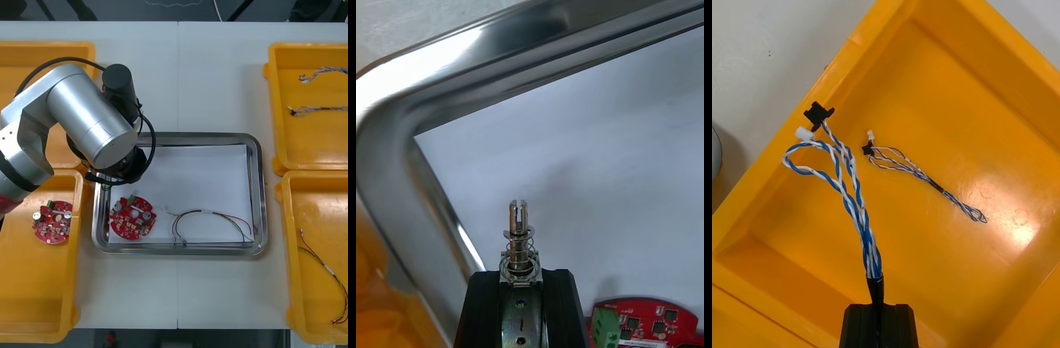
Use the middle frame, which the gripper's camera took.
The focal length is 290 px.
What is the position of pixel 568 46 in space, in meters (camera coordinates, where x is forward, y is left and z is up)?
(0.085, -0.012, 0.039)

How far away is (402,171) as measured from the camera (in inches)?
4.44

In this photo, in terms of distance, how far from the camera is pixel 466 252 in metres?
0.136

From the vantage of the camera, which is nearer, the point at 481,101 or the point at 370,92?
the point at 370,92

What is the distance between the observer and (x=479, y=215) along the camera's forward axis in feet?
0.430

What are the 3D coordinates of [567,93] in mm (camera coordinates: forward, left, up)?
(109, -15, 32)

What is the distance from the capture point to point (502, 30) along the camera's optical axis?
0.074 m

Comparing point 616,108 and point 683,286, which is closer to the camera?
point 616,108

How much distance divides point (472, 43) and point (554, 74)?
1.55 inches

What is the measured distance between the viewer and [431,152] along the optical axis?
0.389 ft

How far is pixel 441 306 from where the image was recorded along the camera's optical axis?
12.5cm

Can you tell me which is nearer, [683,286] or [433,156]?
[433,156]

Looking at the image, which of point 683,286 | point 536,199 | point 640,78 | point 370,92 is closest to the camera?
point 370,92

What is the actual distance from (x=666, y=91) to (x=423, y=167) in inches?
4.06

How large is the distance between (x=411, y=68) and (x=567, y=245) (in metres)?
0.102

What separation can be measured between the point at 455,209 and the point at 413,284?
0.033m

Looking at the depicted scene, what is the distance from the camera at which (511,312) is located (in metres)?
0.097

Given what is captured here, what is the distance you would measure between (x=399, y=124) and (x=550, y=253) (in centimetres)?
8.9

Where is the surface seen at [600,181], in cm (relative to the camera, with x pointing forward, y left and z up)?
(12.5, -3.1, -0.3)

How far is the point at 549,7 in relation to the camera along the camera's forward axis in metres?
0.072

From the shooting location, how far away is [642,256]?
14.2 centimetres

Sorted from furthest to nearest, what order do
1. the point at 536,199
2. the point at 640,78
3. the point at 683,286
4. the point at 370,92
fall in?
the point at 683,286, the point at 536,199, the point at 640,78, the point at 370,92

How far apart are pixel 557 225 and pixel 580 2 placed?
93mm
